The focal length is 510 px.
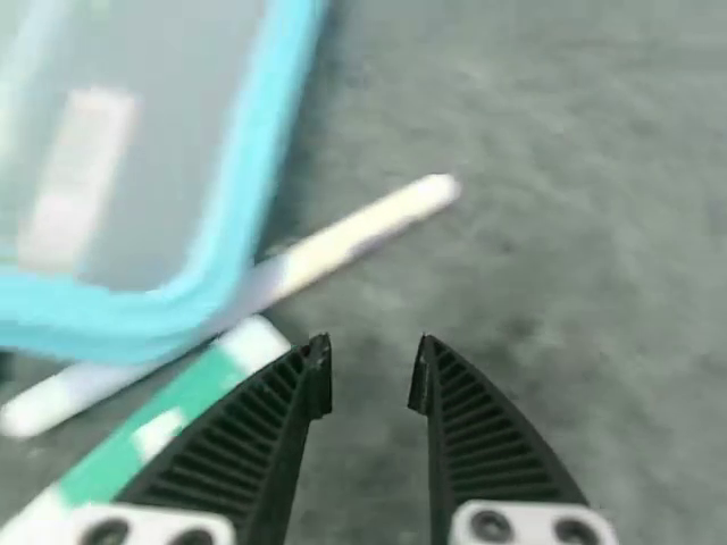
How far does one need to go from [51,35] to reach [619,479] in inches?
8.97

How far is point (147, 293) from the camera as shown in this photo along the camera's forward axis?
0.132 metres

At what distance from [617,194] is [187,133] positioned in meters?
0.155

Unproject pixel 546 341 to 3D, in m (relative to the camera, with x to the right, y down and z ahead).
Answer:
(0.058, 0.023, 0.174)

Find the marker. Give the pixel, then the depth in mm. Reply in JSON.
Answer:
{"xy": [160, 426], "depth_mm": 137}

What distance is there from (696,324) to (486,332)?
8.5 centimetres

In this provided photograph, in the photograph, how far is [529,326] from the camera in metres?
0.174

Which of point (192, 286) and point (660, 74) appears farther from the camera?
point (660, 74)

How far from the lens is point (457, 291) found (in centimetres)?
17.0

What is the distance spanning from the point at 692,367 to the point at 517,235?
80 millimetres

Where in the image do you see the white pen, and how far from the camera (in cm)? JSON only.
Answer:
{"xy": [364, 227], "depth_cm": 16.5}

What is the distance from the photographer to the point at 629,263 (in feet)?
0.622

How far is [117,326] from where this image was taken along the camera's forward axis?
0.414 feet

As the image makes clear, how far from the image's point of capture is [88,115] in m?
0.153

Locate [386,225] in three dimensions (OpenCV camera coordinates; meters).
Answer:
(0.004, -0.016, 0.168)

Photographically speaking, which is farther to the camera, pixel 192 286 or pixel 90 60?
pixel 90 60

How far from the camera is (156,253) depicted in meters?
0.150

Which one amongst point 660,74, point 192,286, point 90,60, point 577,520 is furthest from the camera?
point 660,74

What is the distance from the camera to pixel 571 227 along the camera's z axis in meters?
0.187
